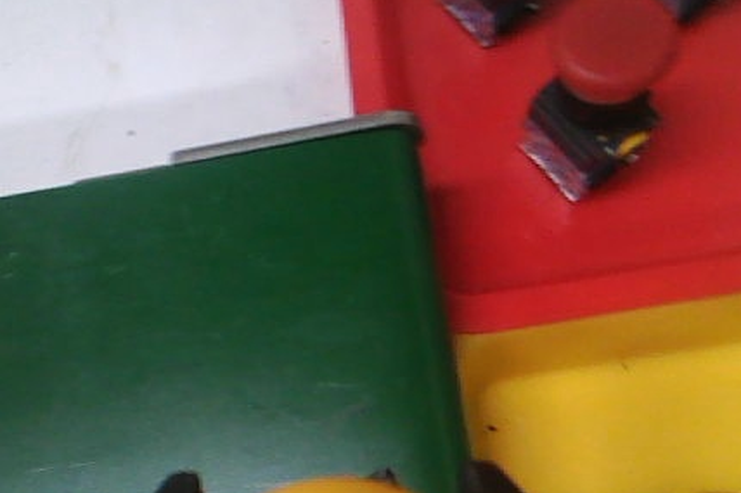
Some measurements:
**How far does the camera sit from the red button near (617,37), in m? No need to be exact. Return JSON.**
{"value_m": 0.26}

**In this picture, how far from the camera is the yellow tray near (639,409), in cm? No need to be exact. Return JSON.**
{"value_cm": 30}

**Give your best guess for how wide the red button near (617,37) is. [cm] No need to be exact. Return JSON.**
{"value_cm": 4}

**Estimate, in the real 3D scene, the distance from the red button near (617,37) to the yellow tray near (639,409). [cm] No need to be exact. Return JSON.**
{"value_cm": 13}

